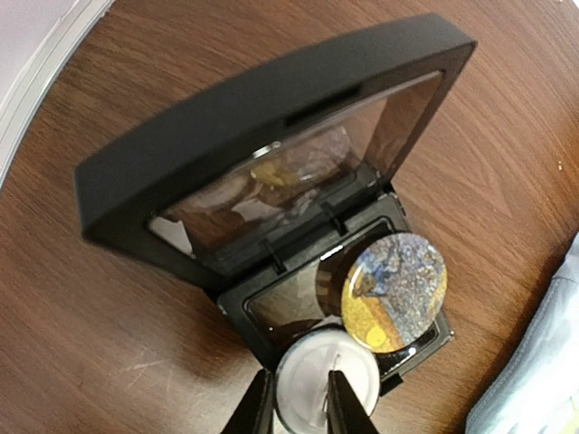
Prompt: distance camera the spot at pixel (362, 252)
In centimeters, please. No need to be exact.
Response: 10 cm

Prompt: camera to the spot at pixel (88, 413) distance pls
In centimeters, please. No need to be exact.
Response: 9 cm

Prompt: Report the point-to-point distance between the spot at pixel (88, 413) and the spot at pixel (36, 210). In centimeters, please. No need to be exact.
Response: 9 cm

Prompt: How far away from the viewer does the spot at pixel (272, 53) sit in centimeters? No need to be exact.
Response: 10 cm

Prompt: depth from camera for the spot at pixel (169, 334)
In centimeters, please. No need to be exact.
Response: 10 cm

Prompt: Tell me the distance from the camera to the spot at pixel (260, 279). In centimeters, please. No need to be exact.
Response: 9 cm

